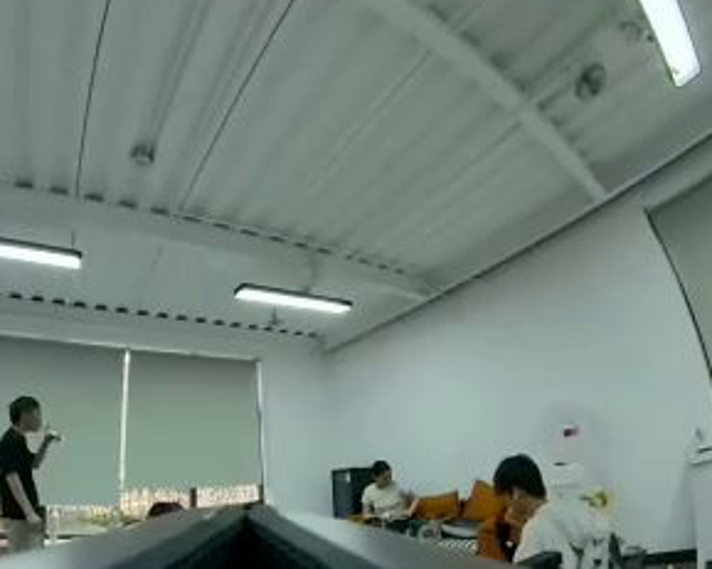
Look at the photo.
Operator: the depth at the point at x=420, y=451? Report lengths in m.
Robot: 3.77 m
Operator: Please tell me whether the point at x=442, y=476 or the point at x=30, y=272 is farther from the camera.
Robot: the point at x=442, y=476
Operator: I'm trying to tell which is farther from the camera, the point at x=232, y=232 or the point at x=432, y=378.
Robot: the point at x=432, y=378
Operator: Estimate the camera's range to the point at x=274, y=190. Report lengths in m.
Robot: 2.42 m
Operator: depth from camera for the point at x=200, y=8
Report lengths in m.
Robot: 1.29 m
Operator: Can you estimate how far the point at x=432, y=378 is from the point at x=274, y=190? Report lengths in m.
Robot: 2.55 m
